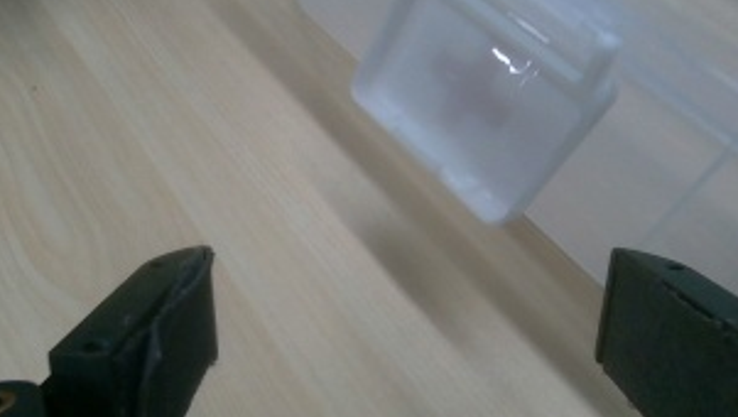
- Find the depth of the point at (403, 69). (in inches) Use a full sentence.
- Relative to the camera, the point at (403, 69) sits at a depth of 6.6 inches.
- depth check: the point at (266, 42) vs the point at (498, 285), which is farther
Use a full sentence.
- Given the point at (266, 42) and the point at (498, 285), the farther one from the lens is the point at (266, 42).
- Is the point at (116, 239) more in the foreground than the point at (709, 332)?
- No.
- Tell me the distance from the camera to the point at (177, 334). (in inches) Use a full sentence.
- The point at (177, 334) appears at a camera distance of 3.1 inches.
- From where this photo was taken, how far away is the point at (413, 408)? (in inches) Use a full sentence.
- The distance between the lens and the point at (413, 408) is 6.9 inches.
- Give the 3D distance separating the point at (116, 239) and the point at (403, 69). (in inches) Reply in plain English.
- Straight-line distance, the point at (116, 239) to the point at (403, 69): 5.2 inches.
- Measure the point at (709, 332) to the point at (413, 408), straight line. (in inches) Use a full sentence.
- Taking depth into account, the point at (709, 332) and the point at (413, 408) are 4.7 inches apart.
